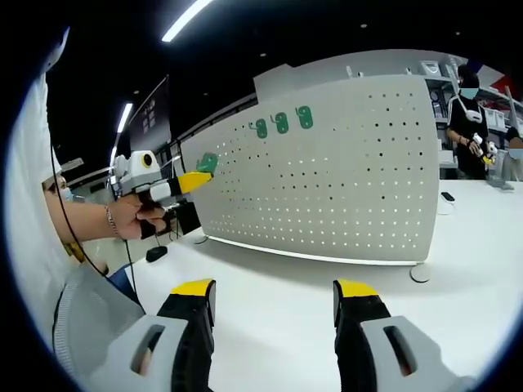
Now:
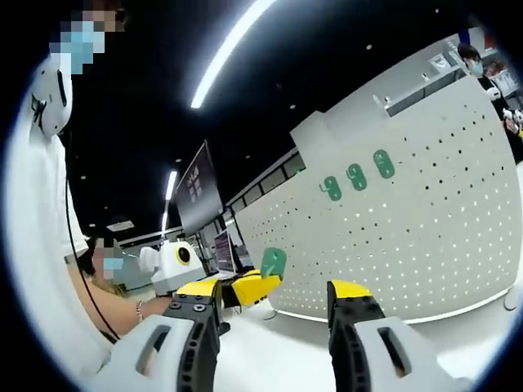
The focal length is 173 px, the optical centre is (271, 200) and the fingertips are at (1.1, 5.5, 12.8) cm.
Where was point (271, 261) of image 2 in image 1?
[206, 162]
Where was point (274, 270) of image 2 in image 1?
[207, 168]
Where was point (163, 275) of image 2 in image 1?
[130, 176]
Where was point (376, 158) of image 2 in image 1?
[299, 111]
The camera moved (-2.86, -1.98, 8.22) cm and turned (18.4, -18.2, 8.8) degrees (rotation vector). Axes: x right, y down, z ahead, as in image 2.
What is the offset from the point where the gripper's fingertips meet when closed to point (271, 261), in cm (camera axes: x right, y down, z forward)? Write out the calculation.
Match in image 1: (206, 162)
Lens distortion: too large to triangulate
Depth ≈ 17.3 cm
Right of the camera ≈ 0.1 cm
Down from the camera ≈ 6.4 cm
From the fingertips = (right, down, depth) - fingertips = (0.1, 6.4, 17.3) - (1.1, 5.5, 12.8) = (-1.0, 0.9, 4.5) cm
Between the fingers? no
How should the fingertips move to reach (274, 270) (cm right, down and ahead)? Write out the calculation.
Match in image 1: (207, 168)
Lens distortion: too large to triangulate
Depth ≈ 17.0 cm
Right of the camera ≈ 0.4 cm
Down from the camera ≈ 7.3 cm
From the fingertips = (right, down, depth) - fingertips = (0.4, 7.3, 17.0) - (1.1, 5.5, 12.8) = (-0.7, 1.8, 4.2) cm
Between the fingers? no
